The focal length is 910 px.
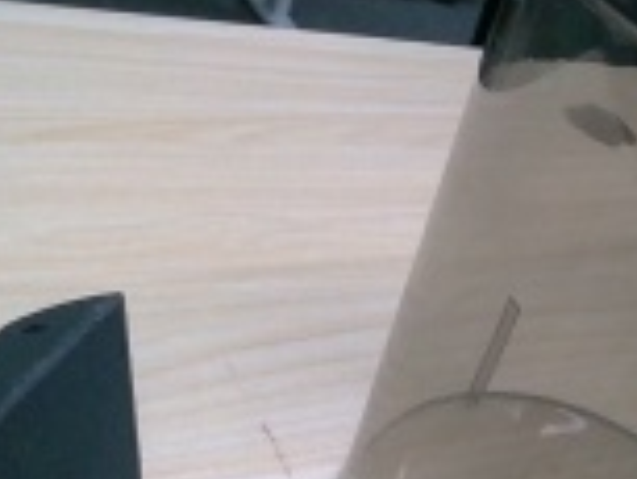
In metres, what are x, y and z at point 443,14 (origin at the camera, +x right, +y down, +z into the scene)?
(0.377, -0.667, 2.693)

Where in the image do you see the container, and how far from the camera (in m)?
[626, 326], 0.125 m

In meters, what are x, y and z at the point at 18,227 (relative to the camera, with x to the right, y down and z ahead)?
(-0.095, -0.004, 0.303)

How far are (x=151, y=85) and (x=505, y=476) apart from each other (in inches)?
11.59

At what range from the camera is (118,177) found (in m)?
0.342

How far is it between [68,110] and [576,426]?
0.925 ft

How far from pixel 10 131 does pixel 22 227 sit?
59mm

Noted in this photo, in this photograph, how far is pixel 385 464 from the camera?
0.612ft

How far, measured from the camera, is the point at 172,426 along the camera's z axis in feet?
0.822

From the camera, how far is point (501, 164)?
0.142 meters

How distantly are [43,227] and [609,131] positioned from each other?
0.226 metres

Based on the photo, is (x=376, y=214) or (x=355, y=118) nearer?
(x=376, y=214)

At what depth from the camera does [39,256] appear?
0.967 ft

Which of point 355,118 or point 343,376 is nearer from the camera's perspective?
point 343,376

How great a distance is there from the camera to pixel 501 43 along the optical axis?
0.148m

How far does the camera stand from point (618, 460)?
0.133 m

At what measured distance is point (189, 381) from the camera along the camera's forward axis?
0.874 feet

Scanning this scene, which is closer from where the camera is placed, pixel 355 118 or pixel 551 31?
pixel 551 31
